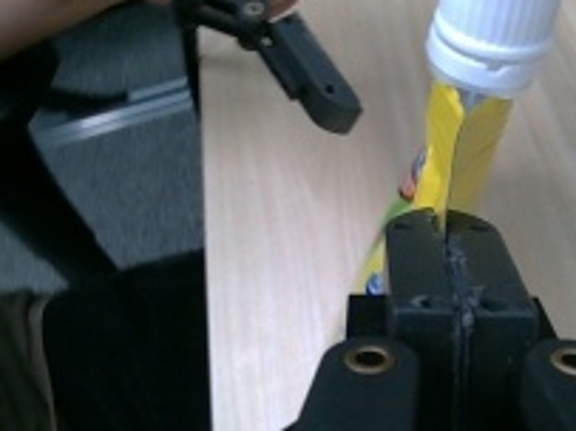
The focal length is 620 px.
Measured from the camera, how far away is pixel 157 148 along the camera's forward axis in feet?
4.24

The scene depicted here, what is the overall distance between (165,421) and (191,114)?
0.96 metres

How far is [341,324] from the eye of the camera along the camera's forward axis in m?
0.31

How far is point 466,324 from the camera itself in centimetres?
7.6

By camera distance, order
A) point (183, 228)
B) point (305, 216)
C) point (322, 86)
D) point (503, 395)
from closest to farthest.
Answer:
1. point (503, 395)
2. point (322, 86)
3. point (305, 216)
4. point (183, 228)

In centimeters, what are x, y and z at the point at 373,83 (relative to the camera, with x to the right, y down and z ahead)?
(5.2, -8.0, 37.2)

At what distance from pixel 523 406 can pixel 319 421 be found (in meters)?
0.03

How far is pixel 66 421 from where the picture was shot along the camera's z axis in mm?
418

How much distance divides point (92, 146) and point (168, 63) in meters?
0.24

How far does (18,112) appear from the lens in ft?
1.38

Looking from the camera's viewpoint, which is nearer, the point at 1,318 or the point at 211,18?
the point at 211,18

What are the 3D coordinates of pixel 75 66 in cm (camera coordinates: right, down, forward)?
(-48.3, -34.4, 149.8)

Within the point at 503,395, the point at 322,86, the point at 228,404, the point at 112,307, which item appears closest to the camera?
the point at 503,395

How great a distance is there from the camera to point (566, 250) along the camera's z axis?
283 mm

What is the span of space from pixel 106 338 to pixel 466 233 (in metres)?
0.39

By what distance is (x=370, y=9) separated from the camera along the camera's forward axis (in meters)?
0.40

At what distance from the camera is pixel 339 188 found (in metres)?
0.34

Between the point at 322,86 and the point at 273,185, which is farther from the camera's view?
the point at 273,185

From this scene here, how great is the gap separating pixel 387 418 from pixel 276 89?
13.76 inches

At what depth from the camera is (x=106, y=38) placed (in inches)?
59.45

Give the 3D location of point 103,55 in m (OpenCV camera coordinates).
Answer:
(-0.417, -0.370, 1.487)

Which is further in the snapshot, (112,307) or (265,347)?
(112,307)

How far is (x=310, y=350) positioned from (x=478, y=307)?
9.33 inches
